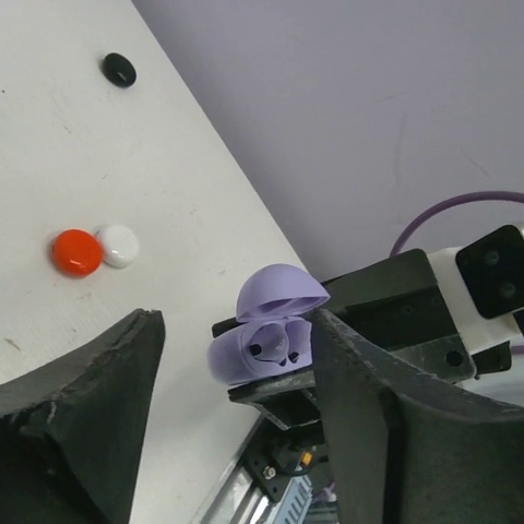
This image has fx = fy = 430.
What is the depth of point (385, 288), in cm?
21.6
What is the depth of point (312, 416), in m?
0.22
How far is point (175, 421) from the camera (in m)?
0.44
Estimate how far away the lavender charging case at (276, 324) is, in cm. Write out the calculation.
Real span ≈ 4.7 cm
Edge pixels: (244, 383), (306, 272)
Span in pixels = √((306 - 244)² + (383 - 272)²) = 127 px
Depth = focal length · real span / span in pixels = 430 · 4.7 / 127 = 15.9 cm
